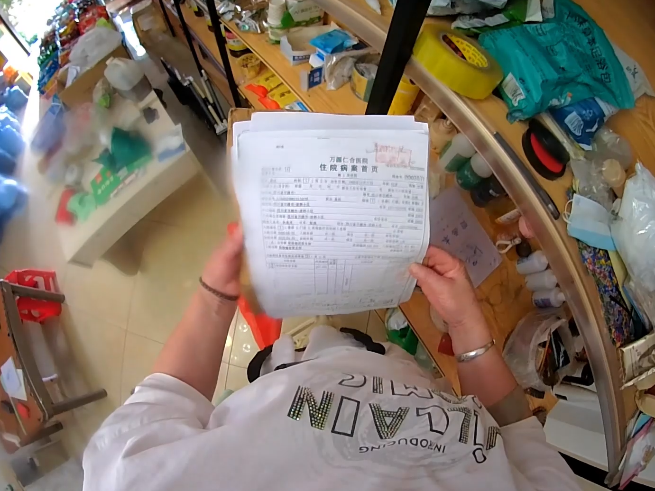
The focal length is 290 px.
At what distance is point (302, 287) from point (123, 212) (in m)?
1.138

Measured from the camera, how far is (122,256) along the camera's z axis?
1.693 meters

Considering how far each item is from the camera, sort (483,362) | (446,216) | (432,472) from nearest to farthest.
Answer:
(432,472), (483,362), (446,216)

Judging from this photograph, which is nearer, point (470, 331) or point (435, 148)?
point (470, 331)

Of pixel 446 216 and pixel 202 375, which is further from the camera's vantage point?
pixel 446 216

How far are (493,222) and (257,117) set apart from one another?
716 mm

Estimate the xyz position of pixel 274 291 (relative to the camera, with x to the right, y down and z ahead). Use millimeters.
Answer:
(-72, 62, 388)

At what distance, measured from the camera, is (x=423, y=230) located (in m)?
0.327

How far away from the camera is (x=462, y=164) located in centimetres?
69.5

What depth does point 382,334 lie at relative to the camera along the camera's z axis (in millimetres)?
1572

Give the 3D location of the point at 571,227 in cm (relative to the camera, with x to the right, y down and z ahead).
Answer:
(32.6, -2.8, 29.1)

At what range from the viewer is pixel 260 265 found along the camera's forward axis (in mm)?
357

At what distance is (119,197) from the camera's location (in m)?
1.036

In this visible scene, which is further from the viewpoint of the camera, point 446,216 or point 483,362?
point 446,216

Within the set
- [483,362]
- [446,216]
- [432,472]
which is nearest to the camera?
[432,472]

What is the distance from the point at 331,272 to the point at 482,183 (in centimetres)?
54.4

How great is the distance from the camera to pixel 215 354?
35.4cm

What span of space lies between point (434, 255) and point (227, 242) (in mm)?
264

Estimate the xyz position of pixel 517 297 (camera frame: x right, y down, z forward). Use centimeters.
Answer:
(55.6, 14.6, 71.5)

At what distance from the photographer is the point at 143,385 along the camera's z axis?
0.874ft

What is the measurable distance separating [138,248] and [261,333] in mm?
1581

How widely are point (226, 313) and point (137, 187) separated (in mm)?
1046

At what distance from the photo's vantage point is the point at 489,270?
709 millimetres
